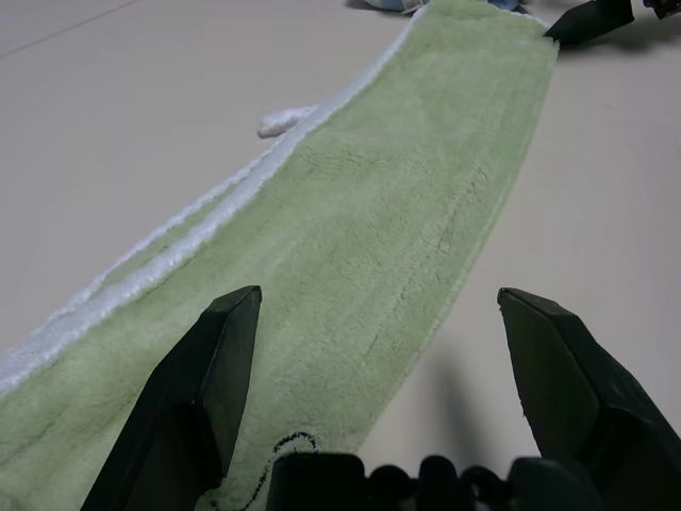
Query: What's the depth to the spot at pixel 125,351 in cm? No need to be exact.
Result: 15 centimeters.
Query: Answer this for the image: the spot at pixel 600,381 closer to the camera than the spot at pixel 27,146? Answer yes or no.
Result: Yes.
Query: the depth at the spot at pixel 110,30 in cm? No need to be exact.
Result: 34 centimeters.
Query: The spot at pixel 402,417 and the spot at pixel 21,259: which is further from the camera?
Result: The spot at pixel 21,259.
